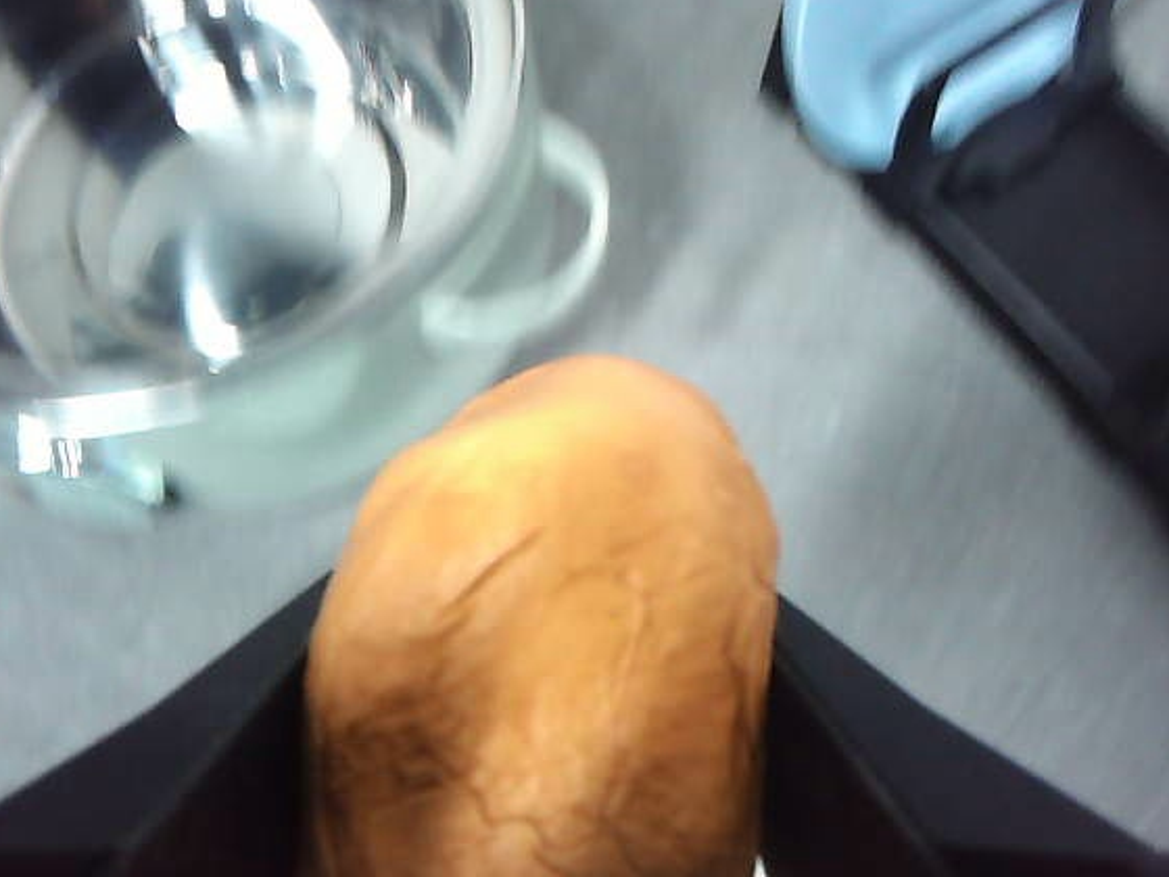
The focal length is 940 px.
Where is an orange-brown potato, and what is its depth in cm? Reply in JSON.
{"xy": [539, 652], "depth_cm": 7.9}
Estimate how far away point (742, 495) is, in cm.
9.0
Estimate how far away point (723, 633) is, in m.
0.08
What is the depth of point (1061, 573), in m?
0.35
